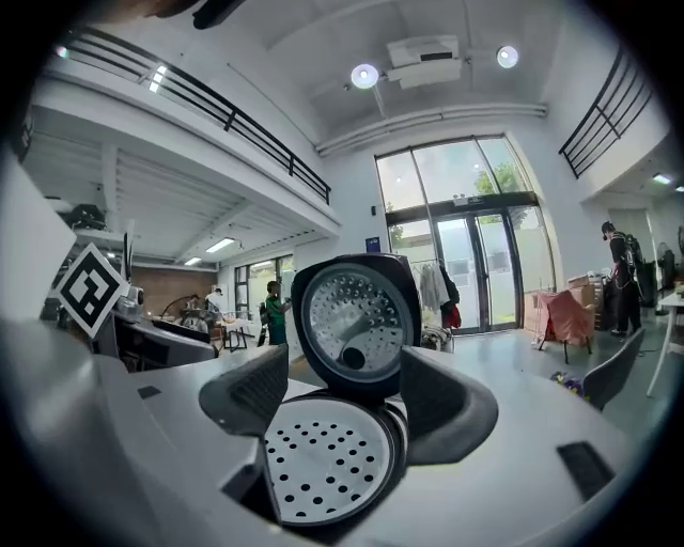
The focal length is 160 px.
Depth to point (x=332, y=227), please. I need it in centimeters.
324.4 centimeters.
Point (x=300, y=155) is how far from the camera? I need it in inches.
117.4 inches.
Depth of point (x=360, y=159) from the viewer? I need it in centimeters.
348.3 centimeters.
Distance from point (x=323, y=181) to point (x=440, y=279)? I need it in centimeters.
337.8 centimeters.
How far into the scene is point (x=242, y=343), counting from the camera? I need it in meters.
3.848 meters.
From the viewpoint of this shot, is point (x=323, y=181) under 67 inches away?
No.
